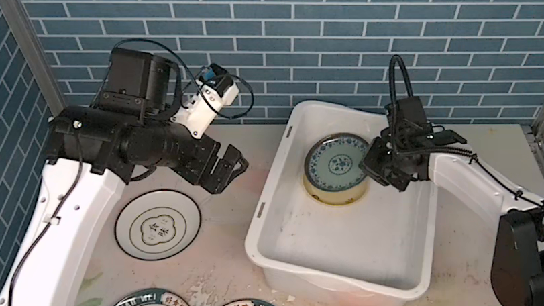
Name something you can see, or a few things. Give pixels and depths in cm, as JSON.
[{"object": "white plastic bin", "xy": [364, 258], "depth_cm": 100.4}, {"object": "white plate thin dark rim", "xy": [159, 223], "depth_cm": 104.8}]
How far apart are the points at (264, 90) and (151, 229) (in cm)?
41.5
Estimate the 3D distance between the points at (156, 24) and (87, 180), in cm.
68.0
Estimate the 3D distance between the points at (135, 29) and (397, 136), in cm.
61.8
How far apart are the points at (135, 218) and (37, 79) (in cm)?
40.4
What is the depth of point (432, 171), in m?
0.739
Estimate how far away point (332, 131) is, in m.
1.105
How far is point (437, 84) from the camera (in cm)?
117.2
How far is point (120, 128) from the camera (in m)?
0.473
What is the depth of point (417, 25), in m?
1.048
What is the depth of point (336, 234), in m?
1.042
